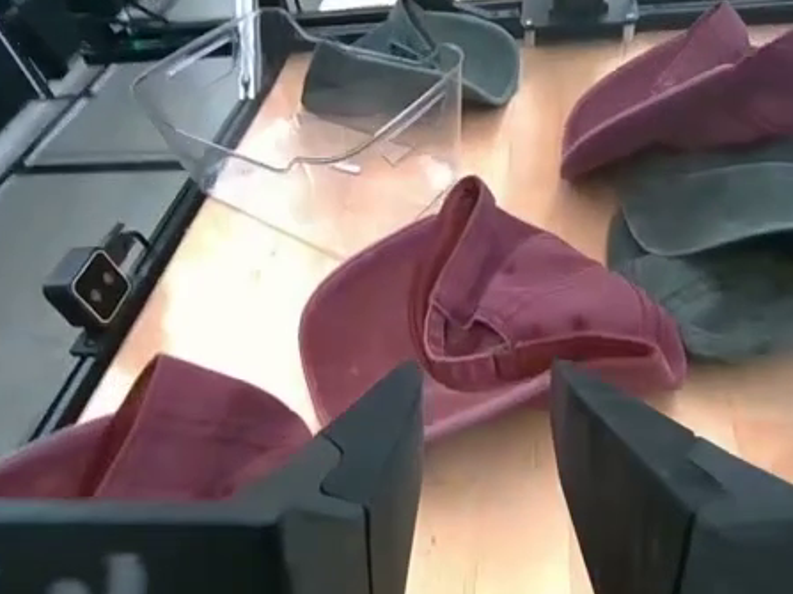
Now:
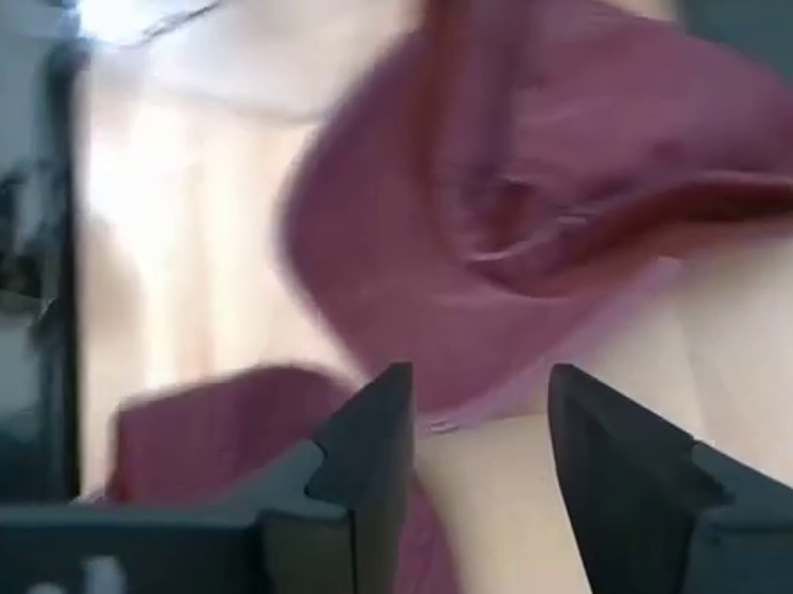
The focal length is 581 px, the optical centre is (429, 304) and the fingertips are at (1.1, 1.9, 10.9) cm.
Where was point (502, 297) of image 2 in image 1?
[441, 388]
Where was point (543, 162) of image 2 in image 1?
[500, 313]
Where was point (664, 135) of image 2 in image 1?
[577, 311]
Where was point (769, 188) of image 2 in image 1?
[635, 344]
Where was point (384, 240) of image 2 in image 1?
[380, 337]
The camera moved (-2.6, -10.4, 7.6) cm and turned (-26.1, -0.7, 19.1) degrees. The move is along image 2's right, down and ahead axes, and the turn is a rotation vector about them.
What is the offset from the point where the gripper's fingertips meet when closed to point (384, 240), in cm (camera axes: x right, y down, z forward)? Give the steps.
Match in image 1: (380, 337)
Lens distortion: small
Without the rotation = (380, 337) rotated by (26.1, 0.7, -19.1) degrees = (352, 80)
Disparity in y = 80 - 240 = -160 px
Pixels from centre = 80 - 304 = -224 px
Depth = (focal length * move down - pixels from centre * move ahead) / disparity = (581 * (-10.4) - (-224) * 7.6) / (-160) = (-6042.4 - (-1702.4)) / (-160) = -4340 / (-160) = 27.1 cm
Right of the camera = (x - centre x) * depth / focal length = (384 - 429) * 27.1 / 581 = -2.1 cm
Down from the camera = (y - centre y) * depth / focal length = (240 - 304) * 27.1 / 581 = -3.0 cm
From the fingertips = (right, down, depth) - fingertips = (-2.1, -3.0, 27.1) - (1.1, 1.9, 10.9) = (-3.2, -4.9, 16.2) cm
Between the fingers? no
